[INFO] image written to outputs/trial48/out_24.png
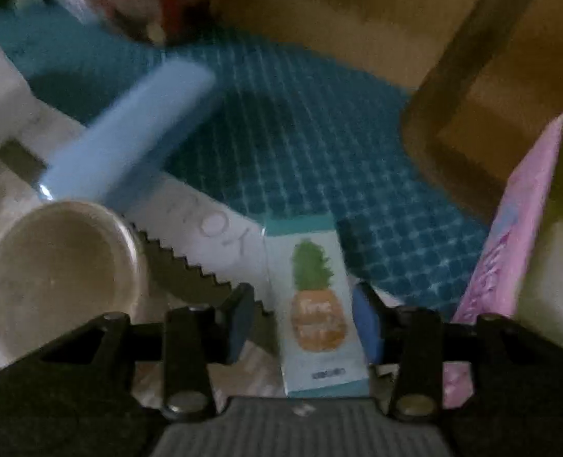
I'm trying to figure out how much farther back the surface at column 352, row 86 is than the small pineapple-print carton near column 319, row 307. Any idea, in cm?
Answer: 12.1
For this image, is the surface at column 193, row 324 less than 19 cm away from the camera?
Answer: Yep
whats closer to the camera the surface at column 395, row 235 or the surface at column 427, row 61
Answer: surface at column 395, row 235
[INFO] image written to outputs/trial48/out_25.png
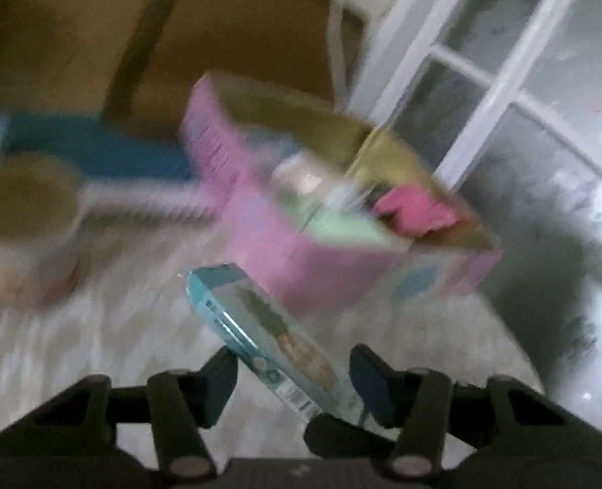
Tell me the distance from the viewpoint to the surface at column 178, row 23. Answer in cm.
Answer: 38.3
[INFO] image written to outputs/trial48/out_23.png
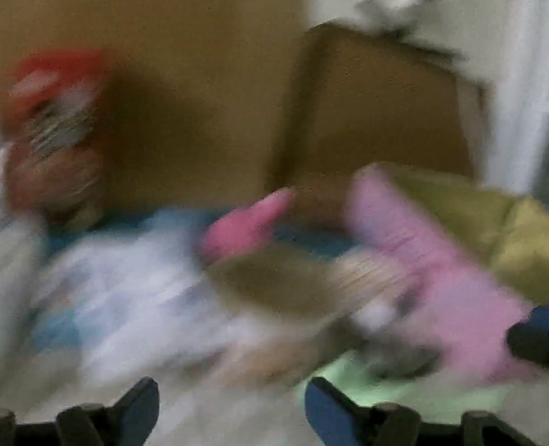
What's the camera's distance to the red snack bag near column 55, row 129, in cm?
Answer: 32.9
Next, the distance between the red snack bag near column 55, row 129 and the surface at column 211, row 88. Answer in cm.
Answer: 19.3
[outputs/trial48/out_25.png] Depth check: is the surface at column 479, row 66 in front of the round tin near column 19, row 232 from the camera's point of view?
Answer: Nope
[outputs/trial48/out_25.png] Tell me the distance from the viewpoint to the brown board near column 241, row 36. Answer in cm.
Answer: 43.2
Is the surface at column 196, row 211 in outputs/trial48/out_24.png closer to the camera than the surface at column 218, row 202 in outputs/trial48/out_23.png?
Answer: Yep
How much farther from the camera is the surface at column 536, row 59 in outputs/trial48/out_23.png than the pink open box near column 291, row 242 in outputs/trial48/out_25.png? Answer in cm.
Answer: 33.2
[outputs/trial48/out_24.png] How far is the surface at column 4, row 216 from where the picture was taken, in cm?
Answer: 21.0
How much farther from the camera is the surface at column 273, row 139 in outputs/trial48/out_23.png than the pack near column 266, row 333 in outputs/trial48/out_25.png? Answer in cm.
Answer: 38.0
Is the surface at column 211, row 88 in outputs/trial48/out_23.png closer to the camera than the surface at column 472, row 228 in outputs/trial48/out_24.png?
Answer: Nope
